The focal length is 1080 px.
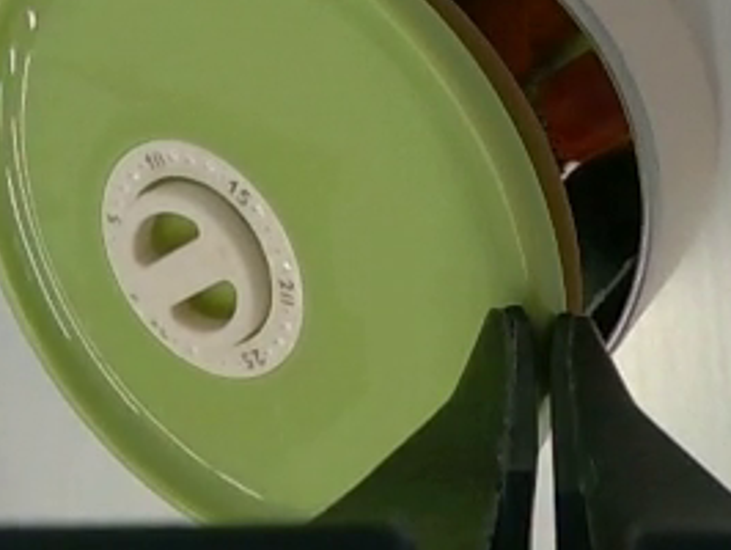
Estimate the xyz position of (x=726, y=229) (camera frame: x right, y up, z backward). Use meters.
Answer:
(0.088, 0.011, -0.253)

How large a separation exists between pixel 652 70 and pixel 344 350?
8.7 centimetres

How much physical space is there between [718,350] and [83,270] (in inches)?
6.07

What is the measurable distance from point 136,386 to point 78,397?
0.011 meters

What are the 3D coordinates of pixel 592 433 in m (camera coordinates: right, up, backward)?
(0.021, -0.014, -0.097)

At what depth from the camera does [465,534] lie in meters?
0.075

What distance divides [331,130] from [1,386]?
29.0 cm

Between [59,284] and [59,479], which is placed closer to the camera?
[59,284]

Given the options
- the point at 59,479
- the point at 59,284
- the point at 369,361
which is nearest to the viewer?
the point at 369,361

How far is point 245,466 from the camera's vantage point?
0.627 ft

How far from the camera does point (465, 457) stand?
0.305ft

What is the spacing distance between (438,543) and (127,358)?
131mm

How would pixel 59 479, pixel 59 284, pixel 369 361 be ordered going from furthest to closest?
pixel 59 479 → pixel 59 284 → pixel 369 361

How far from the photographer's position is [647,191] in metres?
0.194

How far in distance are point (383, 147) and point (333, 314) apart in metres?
0.030

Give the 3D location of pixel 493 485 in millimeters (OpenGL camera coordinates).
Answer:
(10, -17, -87)

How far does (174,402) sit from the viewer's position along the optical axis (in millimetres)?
196

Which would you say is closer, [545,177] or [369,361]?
[545,177]

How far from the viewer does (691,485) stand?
85 millimetres

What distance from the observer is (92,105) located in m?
0.179

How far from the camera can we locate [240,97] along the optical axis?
16.2 cm

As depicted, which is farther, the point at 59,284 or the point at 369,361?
the point at 59,284

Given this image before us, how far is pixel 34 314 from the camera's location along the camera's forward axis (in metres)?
0.202
